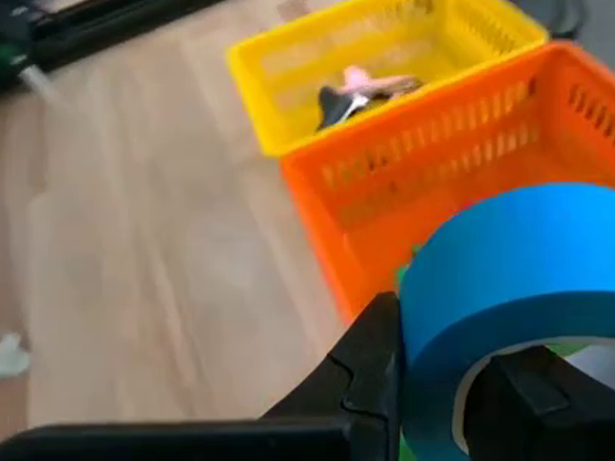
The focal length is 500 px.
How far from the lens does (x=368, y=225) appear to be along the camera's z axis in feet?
0.859

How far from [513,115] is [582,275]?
0.666 ft

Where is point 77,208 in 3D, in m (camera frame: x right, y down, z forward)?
(-0.148, -0.015, 0.349)

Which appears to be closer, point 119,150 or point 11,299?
point 11,299

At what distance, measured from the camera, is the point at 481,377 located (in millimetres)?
76

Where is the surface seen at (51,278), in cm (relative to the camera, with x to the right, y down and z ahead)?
(-14.7, 2.8, 31.4)

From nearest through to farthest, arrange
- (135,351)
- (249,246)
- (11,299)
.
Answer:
(135,351)
(249,246)
(11,299)

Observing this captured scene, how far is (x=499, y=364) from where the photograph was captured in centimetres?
7.0

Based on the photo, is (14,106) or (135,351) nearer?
(135,351)

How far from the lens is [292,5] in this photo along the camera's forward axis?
1.466 ft

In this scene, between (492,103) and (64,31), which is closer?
(492,103)

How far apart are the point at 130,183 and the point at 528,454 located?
32.9cm

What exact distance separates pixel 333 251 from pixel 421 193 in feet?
0.265

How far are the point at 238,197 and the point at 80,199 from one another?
4.61 inches

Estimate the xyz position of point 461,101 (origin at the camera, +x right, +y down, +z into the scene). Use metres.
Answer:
(0.075, -0.063, 0.232)

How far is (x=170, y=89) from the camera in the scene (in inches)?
16.24

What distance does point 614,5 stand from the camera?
60.31 inches

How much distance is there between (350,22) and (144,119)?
177mm

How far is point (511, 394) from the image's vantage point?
0.063 meters

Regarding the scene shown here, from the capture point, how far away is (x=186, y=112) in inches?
15.17

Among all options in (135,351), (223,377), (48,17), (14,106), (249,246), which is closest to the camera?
(223,377)

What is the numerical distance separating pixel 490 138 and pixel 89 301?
0.236 m

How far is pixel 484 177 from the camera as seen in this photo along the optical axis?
0.255 m
